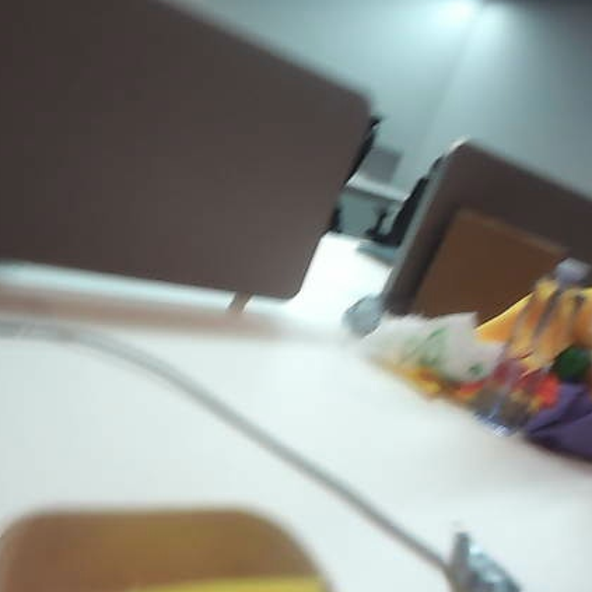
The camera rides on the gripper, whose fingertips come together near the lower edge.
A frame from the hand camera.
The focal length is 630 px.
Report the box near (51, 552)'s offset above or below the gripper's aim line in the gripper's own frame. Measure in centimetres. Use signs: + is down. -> 18.6
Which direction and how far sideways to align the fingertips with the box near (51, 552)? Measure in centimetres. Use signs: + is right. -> -10.5
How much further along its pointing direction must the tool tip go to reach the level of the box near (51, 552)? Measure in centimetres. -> 16.2
